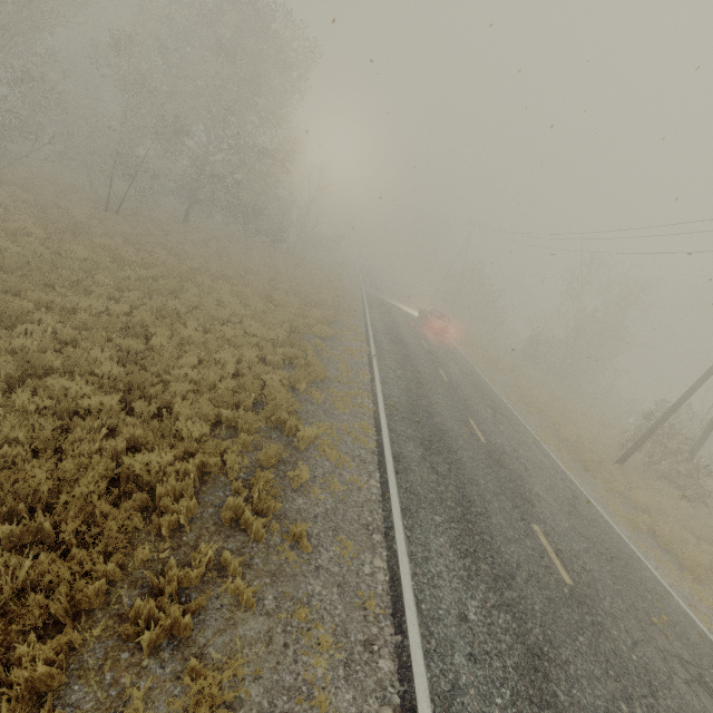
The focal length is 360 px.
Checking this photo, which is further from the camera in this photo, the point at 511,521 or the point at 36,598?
the point at 511,521

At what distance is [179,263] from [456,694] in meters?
17.2

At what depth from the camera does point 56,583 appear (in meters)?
3.82

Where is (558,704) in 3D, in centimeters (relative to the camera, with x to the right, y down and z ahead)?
(268, 462, 473)

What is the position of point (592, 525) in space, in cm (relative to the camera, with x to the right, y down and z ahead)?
(639, 458, 967)

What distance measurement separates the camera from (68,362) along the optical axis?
709 centimetres

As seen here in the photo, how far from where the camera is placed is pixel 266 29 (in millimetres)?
20234

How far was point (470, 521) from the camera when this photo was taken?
7562 millimetres

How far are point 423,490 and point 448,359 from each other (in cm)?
1353

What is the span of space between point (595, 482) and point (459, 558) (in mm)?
9811

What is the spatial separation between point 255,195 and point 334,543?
95.2 feet

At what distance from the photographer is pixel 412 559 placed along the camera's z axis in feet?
20.0

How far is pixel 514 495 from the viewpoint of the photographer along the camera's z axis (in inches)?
365

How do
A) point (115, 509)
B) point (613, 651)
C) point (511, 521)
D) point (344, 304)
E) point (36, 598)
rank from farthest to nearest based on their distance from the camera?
point (344, 304)
point (511, 521)
point (613, 651)
point (115, 509)
point (36, 598)

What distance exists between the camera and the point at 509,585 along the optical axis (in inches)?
249

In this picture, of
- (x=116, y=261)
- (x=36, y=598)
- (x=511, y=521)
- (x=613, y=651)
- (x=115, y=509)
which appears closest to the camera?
(x=36, y=598)

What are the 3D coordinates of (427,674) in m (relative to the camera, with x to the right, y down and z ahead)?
(0.89, 4.00, 4.49)

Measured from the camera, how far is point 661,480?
15.7 m

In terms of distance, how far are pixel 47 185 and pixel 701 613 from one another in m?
29.9

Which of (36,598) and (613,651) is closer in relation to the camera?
(36,598)

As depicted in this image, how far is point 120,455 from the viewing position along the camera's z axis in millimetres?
5930

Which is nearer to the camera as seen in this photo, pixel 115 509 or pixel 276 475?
pixel 115 509

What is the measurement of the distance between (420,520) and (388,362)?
9.04 meters
